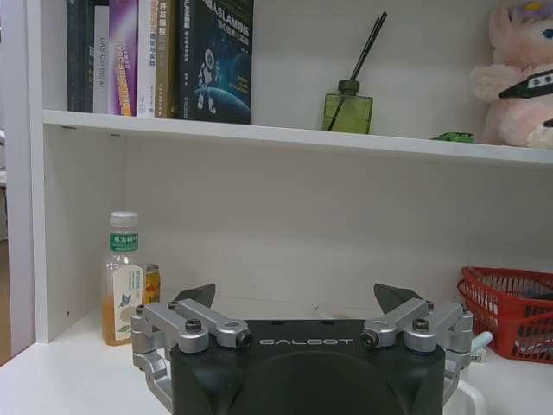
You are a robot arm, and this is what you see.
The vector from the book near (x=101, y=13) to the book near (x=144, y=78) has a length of 12.4 cm.
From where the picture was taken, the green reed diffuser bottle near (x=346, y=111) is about 63.7 cm away.
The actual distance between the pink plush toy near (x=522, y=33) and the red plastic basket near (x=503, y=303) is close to 45.6 cm.
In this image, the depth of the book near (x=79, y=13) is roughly 49.6 cm.
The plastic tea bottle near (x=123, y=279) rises 19.8 cm from the table.
